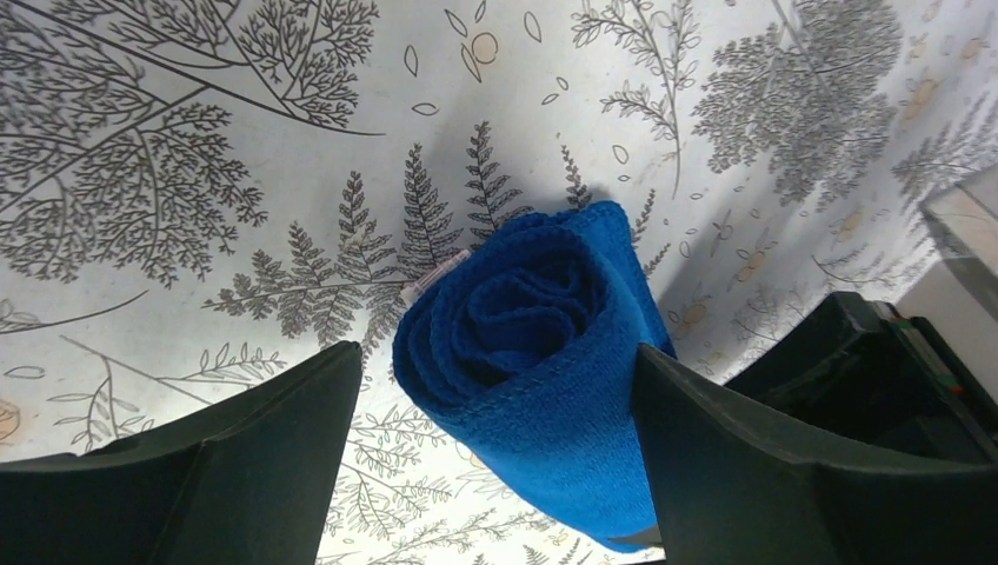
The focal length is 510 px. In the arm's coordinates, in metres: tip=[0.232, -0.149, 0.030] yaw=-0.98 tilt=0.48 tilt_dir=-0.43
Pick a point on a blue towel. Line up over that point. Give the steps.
Blue towel: pixel (521, 334)
Going straight down, the gripper lands at: (492, 353)
Gap right in the picture ≈ 0.008 m
Gap up in the picture ≈ 0.008 m
Picture right, in the arm's axes = (cos(yaw), sin(yaw)) = (cos(-0.98), sin(-0.98)) = (0.557, -0.830)
Picture up, in the arm's axes = (-sin(yaw), cos(yaw)) = (0.830, 0.557)
Move = gap right × picture right + gap up × picture up = 0.008 × (0.557, -0.830) + 0.008 × (0.830, 0.557) = (0.011, -0.002) m
Goal = tip + move = (0.232, -0.149) + (0.011, -0.002) = (0.243, -0.151) m
Distance to move = √(0.011² + (-0.002)²) = 0.011 m
Lined up before moving (within 0.02 m)? 0.011 < 0.02, so yes
